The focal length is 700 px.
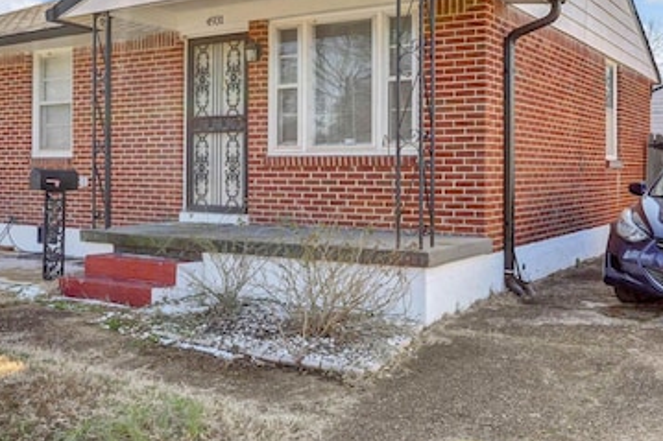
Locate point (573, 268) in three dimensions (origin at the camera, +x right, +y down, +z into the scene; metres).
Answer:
(2.88, 0.56, 8.35)

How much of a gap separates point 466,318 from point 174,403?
2.79 metres

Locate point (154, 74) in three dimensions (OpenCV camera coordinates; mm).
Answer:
(-2123, -1752, 8315)

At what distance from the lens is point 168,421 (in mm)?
3456

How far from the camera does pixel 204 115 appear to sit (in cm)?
803

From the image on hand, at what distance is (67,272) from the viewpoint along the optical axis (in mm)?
7886

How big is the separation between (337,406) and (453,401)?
0.63 meters

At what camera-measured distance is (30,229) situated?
965cm

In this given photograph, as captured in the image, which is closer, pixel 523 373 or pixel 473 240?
pixel 523 373

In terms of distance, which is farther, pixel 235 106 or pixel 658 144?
pixel 658 144

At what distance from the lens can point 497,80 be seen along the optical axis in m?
6.28

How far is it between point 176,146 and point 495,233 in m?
3.88

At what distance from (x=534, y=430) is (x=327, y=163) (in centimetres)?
394

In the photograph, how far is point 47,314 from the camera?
592 centimetres

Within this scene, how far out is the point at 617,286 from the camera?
5.99m

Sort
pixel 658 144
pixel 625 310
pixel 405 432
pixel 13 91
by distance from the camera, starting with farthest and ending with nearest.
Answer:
pixel 658 144 → pixel 13 91 → pixel 625 310 → pixel 405 432

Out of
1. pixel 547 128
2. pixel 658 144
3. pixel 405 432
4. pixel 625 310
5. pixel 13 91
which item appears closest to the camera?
pixel 405 432

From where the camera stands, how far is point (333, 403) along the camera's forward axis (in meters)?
3.87

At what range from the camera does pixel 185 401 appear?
12.2 ft

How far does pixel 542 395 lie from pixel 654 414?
0.57 metres

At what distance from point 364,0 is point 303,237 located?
2.38 metres

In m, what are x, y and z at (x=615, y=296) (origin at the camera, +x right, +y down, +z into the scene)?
(2.64, 0.70, 6.51)

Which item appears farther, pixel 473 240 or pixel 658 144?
pixel 658 144
